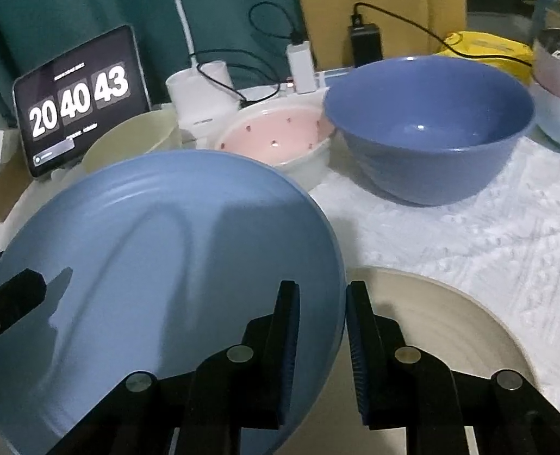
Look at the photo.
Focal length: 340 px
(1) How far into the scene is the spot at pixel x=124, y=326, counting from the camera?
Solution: 15.8 cm
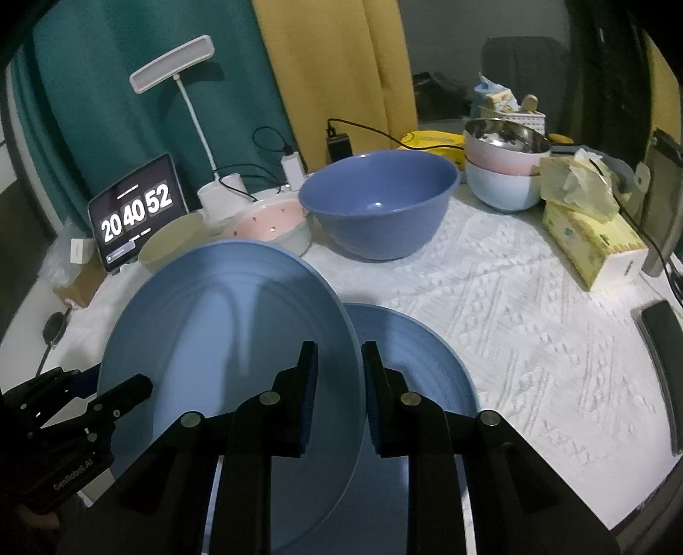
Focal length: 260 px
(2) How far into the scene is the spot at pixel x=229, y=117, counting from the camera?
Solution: 39.2 cm
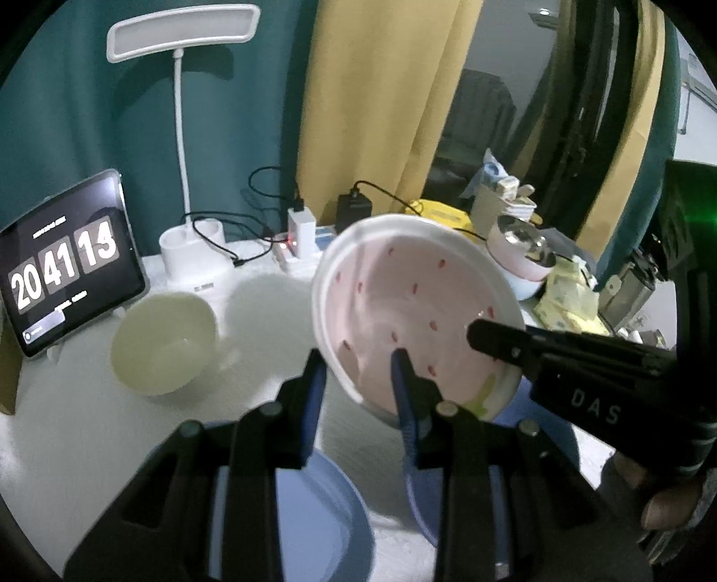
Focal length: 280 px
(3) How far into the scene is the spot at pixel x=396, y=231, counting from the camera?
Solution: 16.1 cm
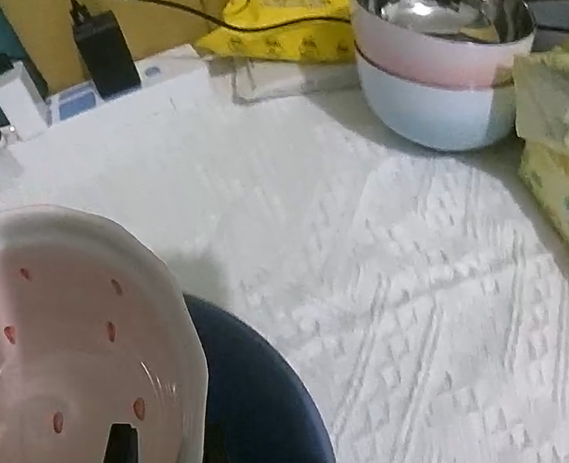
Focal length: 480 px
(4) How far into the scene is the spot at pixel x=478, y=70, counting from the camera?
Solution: 24.1 cm
